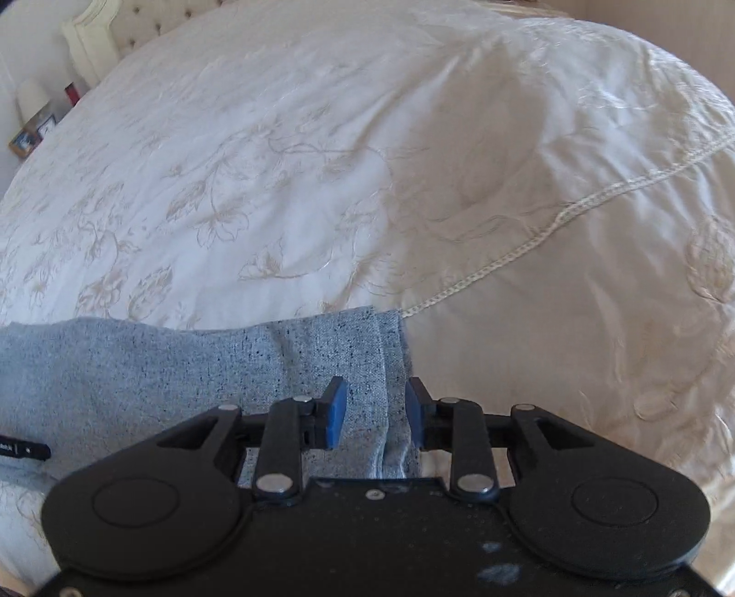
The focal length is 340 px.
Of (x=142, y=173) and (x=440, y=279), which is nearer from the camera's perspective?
(x=440, y=279)

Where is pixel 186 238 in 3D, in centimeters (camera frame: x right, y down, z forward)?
(-17.5, -6.6, 27.5)

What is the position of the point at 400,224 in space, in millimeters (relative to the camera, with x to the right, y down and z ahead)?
(19, -64, 251)

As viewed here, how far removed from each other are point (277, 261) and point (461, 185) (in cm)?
15.9

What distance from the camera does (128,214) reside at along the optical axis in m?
0.309

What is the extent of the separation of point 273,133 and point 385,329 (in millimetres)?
274

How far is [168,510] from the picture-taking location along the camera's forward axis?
0.043 meters

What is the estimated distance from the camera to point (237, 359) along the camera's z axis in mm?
204

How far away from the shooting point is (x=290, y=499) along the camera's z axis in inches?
2.06

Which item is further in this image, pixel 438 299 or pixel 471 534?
pixel 438 299

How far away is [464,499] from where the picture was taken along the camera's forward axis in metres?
0.053

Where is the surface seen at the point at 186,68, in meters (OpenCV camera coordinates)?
(-0.451, -0.578, 0.566)

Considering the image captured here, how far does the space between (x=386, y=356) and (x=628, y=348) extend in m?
0.141

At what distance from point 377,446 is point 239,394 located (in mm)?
90

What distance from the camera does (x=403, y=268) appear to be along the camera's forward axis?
0.231 meters

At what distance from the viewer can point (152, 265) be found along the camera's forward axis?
10.53 inches

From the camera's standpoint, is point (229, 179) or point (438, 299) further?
point (229, 179)

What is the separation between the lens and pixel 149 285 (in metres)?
0.255

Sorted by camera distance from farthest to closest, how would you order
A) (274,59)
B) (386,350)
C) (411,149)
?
(274,59) → (411,149) → (386,350)

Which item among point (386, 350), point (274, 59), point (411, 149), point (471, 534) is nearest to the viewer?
point (471, 534)

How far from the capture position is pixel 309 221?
10.23 inches

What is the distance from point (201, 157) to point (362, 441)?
0.359 m

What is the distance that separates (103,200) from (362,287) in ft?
1.312
